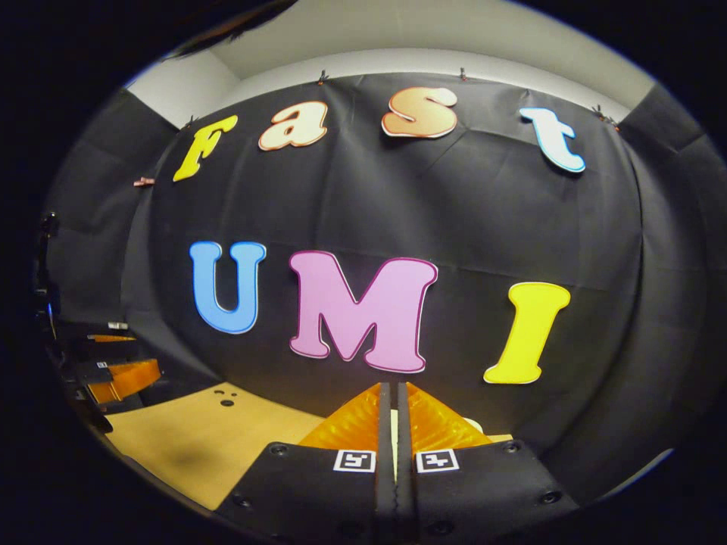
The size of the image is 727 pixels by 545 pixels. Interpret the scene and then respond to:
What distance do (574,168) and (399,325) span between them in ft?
2.07

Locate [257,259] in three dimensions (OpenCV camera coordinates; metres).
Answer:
(-0.268, -0.039, 0.573)

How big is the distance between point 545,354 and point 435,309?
30.4 cm

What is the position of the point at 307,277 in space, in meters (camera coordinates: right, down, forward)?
(-0.128, 0.012, 0.548)

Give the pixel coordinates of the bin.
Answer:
(473,425)

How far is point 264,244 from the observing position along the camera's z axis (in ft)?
1.87

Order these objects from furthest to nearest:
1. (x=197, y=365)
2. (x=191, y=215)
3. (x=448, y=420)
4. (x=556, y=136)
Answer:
(x=197, y=365)
(x=191, y=215)
(x=556, y=136)
(x=448, y=420)

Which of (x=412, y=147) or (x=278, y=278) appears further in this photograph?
(x=278, y=278)

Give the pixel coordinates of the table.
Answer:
(209, 439)

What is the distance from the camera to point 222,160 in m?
0.56

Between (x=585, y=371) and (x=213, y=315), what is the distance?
1.07m

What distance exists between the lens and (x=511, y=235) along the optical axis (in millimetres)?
433

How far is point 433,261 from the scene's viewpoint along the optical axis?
0.48 metres

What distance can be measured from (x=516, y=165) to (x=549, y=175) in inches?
3.48

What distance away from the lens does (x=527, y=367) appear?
1.395 feet

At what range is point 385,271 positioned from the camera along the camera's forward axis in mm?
505

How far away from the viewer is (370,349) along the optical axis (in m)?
0.53

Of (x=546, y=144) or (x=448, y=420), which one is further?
(x=546, y=144)

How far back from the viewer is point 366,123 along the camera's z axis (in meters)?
0.51
